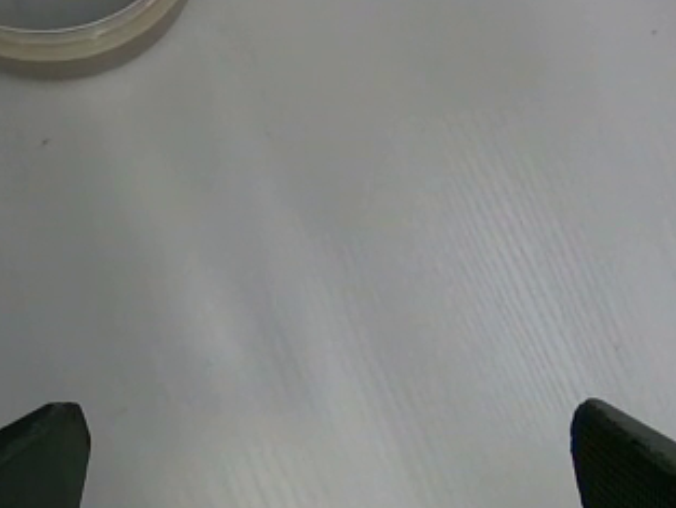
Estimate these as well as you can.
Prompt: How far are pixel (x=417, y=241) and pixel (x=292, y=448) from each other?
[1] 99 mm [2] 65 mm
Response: 1

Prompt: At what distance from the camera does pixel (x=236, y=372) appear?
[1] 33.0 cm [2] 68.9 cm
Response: 1

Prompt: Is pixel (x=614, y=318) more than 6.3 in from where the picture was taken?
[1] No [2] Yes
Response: 2

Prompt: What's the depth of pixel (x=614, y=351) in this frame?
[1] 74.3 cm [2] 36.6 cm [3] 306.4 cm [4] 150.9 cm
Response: 2

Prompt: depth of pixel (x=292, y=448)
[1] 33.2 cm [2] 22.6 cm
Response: 1

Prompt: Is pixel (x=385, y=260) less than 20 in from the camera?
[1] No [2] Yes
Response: 2

